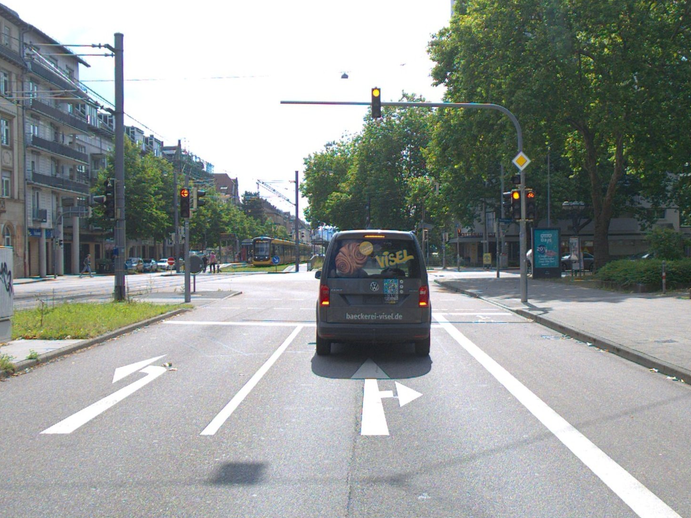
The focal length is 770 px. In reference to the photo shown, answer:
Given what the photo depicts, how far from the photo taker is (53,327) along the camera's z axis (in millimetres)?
13755

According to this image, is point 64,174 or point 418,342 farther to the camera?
point 64,174

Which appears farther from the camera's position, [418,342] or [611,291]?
[611,291]

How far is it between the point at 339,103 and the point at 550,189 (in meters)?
50.2

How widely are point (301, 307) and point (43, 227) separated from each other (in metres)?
49.0

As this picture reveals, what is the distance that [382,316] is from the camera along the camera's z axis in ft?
35.9

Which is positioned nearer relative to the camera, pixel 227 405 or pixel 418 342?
pixel 227 405

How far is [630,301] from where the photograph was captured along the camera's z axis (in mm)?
20075

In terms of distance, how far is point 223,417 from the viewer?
721 centimetres

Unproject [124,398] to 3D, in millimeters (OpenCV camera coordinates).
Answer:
(-2299, 1384, 8123)

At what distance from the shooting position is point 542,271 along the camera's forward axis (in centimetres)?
3641

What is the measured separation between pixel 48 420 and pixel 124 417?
661mm

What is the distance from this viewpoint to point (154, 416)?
289 inches

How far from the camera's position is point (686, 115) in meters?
33.2

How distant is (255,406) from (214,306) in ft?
43.7

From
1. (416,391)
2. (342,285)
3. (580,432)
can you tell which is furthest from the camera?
(342,285)

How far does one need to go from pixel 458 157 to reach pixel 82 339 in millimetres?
32843

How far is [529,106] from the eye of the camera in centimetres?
3355

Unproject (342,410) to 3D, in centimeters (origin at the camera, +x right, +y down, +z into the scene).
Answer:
(-3, 141, 751)

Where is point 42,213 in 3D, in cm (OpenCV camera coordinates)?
(-2421, -349, 6278)

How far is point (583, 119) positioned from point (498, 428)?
3611cm

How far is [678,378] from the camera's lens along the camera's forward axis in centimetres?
938

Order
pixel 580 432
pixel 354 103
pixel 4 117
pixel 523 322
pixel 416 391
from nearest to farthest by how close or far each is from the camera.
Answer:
pixel 580 432 → pixel 416 391 → pixel 523 322 → pixel 354 103 → pixel 4 117
